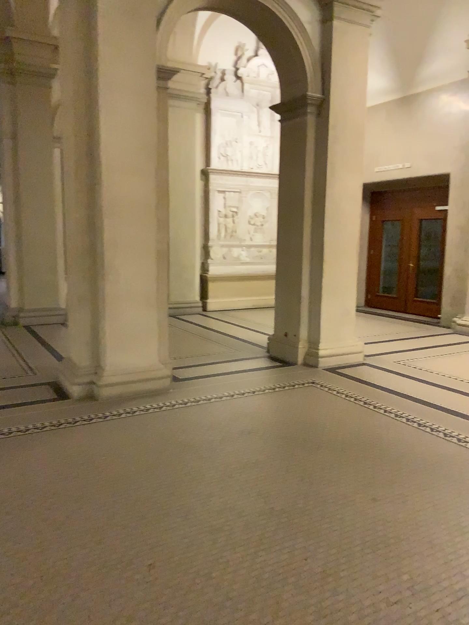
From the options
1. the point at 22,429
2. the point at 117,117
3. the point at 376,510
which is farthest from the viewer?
the point at 117,117

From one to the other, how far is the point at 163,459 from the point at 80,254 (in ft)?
7.47

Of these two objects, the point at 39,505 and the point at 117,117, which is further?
the point at 117,117

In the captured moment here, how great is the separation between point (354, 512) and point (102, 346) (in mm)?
2911

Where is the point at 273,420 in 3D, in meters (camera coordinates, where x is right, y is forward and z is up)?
(0.34, 4.39, -0.96)

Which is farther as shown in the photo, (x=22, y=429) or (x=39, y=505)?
(x=22, y=429)

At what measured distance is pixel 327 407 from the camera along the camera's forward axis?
186 inches

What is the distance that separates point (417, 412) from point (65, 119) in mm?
4108

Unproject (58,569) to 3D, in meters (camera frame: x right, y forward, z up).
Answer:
(-0.80, 2.38, -1.21)

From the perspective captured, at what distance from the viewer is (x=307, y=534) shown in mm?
2695

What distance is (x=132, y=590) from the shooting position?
2.23m

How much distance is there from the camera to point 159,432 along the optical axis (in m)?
4.08

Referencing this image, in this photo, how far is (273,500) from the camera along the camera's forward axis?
9.97ft

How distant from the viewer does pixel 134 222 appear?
192 inches

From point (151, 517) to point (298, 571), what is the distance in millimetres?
862

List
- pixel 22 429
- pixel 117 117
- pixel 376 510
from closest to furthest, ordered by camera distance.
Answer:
pixel 376 510 < pixel 22 429 < pixel 117 117

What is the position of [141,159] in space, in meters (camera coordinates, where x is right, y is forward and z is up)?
(-0.85, 4.84, 1.37)

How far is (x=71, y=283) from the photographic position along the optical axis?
5.00 m

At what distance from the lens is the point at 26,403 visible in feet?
15.2

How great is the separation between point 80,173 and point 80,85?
0.78 meters

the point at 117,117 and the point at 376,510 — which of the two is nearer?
the point at 376,510

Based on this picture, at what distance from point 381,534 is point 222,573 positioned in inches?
34.9

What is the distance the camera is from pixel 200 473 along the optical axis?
3.37 m
